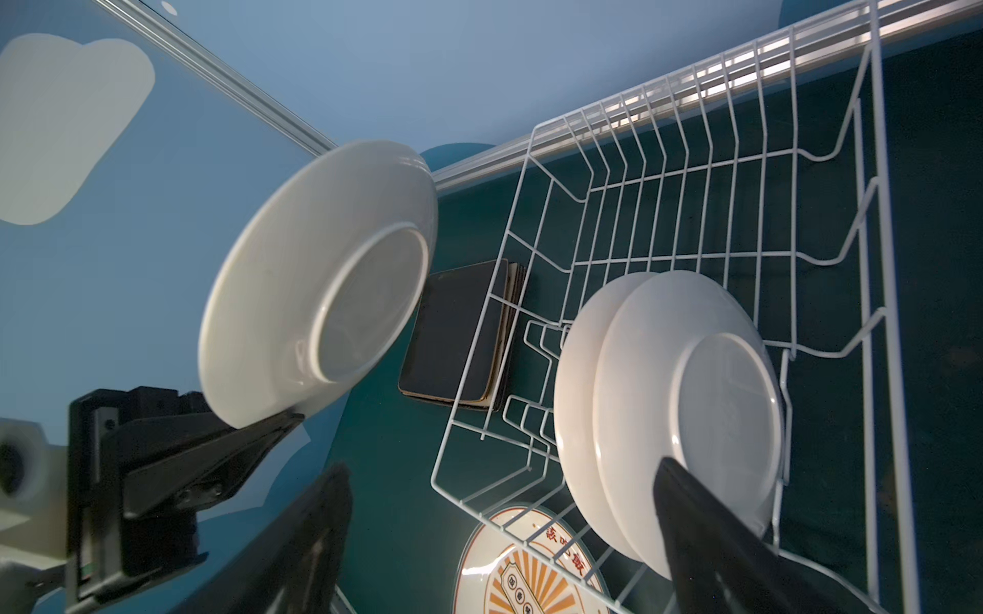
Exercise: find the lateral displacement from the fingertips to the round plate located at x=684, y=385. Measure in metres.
0.122 to the right
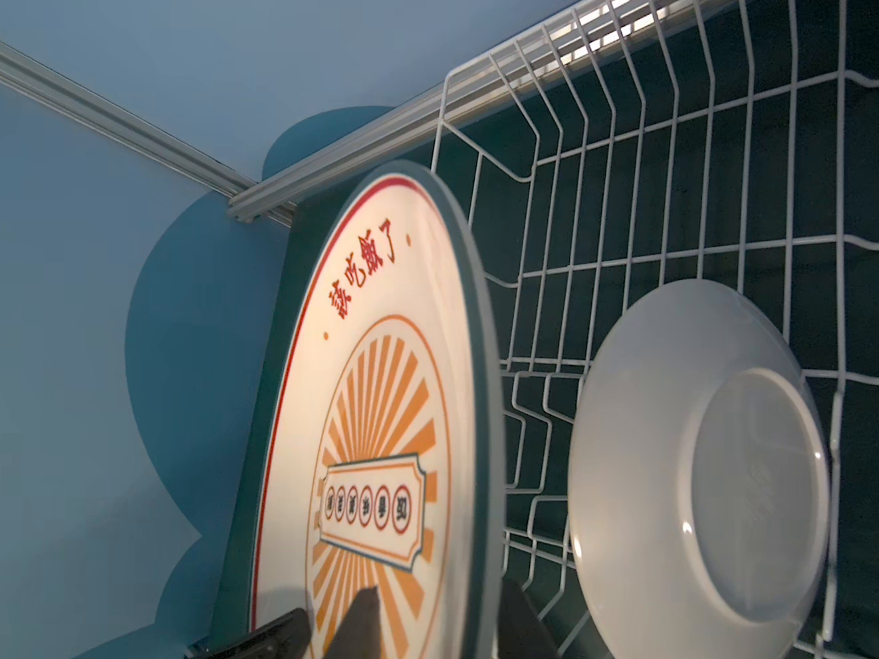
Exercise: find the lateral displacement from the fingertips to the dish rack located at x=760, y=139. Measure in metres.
0.240 to the right
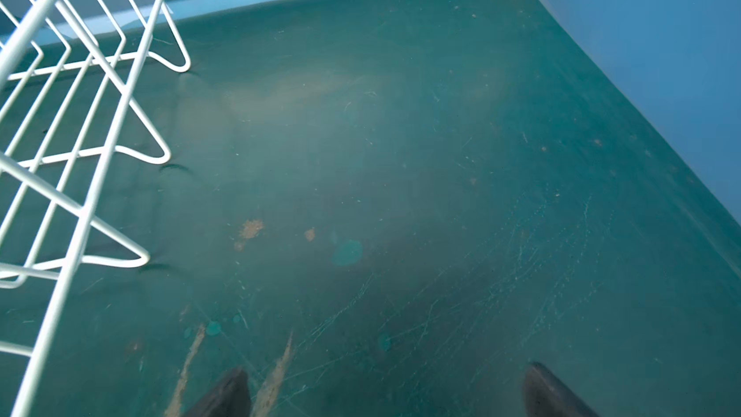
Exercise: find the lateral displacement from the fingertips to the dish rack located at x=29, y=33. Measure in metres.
0.140 to the left
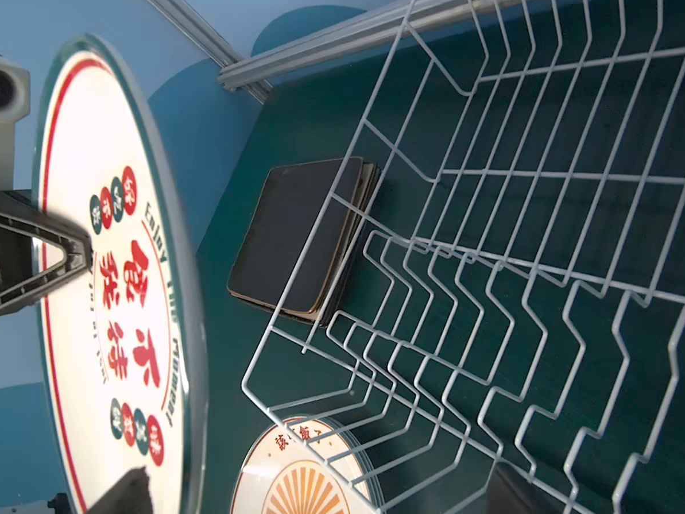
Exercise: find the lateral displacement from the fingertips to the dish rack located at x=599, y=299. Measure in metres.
0.222 to the right
